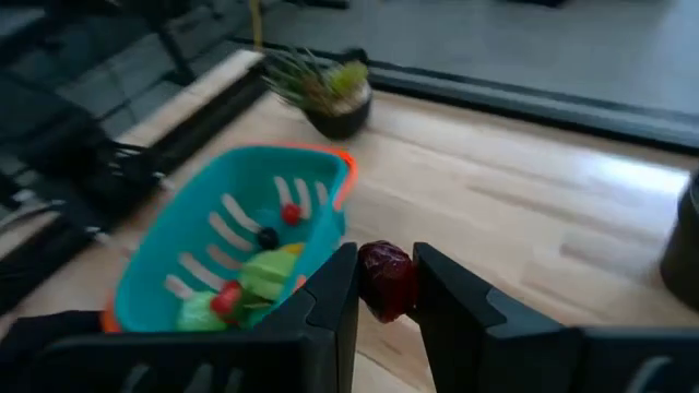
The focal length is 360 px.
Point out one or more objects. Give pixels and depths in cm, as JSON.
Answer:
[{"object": "teal basket", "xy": [213, 246], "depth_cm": 39.1}, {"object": "small succulent pot", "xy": [328, 93], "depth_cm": 46.8}, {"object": "dark red berry", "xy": [387, 280], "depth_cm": 9.1}]

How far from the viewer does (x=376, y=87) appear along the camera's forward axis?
590 mm

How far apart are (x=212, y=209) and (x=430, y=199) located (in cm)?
24.8

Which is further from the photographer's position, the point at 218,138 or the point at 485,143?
the point at 218,138

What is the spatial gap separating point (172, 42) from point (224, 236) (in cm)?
257.4

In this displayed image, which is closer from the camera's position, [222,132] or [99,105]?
[222,132]

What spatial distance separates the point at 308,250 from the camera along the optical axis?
28.0 centimetres

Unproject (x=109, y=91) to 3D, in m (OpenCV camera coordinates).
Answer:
(-1.983, -0.851, 2.813)

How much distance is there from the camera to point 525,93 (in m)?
1.843

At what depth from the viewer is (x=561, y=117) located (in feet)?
1.486

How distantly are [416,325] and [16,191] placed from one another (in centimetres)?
64.0

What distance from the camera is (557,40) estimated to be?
2126 millimetres

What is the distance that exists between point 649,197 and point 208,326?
18.35 inches

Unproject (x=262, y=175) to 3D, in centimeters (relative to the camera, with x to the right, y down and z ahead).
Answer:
(-11.1, -2.6, 41.9)

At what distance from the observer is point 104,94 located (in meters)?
2.783

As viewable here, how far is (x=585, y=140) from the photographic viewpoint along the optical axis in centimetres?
43.9

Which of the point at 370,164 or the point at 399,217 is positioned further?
the point at 370,164

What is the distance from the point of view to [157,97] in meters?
2.592
